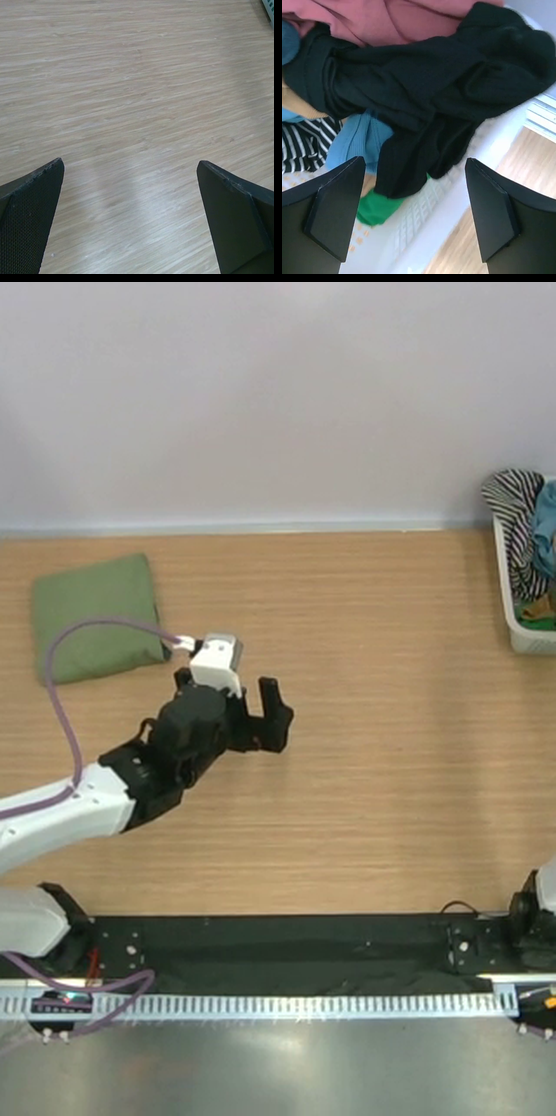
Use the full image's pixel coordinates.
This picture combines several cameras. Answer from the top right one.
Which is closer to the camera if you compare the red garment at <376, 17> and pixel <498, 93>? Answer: Pixel <498, 93>.
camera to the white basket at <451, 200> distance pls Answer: About 16.2 centimetres.
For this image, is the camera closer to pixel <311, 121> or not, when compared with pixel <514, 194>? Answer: No.
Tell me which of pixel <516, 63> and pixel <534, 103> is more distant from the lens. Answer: Pixel <534, 103>.
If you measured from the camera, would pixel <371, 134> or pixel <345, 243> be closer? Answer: Pixel <345, 243>.
